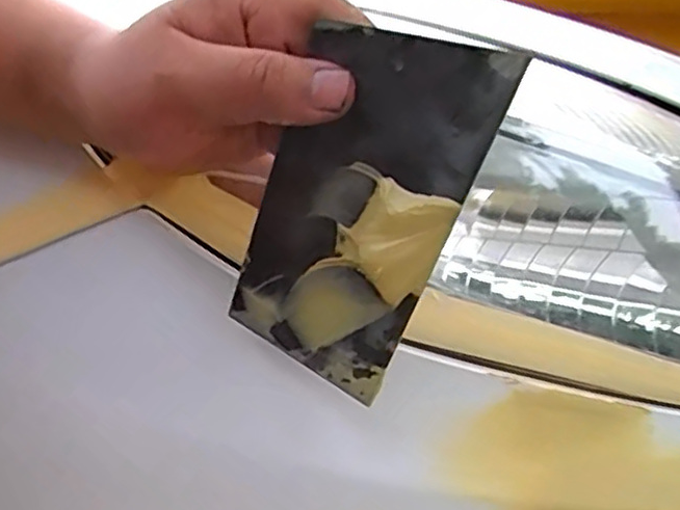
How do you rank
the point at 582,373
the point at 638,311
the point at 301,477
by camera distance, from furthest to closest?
the point at 638,311
the point at 582,373
the point at 301,477

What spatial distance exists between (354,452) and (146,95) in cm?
17.4

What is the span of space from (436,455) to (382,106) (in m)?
0.16

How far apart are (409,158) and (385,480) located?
145 mm

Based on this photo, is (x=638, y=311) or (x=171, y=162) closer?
(x=171, y=162)

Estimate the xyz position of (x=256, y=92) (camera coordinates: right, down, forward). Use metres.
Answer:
(-0.029, -0.054, 0.238)

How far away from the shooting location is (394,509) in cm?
30.7

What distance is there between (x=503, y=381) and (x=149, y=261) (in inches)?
7.09

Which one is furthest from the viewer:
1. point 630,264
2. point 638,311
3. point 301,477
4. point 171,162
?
point 630,264

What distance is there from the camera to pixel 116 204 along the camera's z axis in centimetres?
34.5

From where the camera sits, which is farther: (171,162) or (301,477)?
(301,477)

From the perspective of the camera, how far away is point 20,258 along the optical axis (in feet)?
1.18

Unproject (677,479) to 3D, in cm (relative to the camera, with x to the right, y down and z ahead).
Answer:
(16.4, 11.1, 35.6)

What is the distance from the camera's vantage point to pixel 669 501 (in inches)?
13.71

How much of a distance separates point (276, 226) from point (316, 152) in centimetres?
3.7

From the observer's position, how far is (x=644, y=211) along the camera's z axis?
0.47 metres

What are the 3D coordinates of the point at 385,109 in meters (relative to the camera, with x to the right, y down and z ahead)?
(0.015, -0.050, 0.249)

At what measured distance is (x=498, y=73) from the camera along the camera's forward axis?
0.23 meters

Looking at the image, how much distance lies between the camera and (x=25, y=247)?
36.0 centimetres

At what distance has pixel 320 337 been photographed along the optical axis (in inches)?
11.21

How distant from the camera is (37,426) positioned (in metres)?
0.34

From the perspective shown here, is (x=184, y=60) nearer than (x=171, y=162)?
Yes

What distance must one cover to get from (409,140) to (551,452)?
174mm
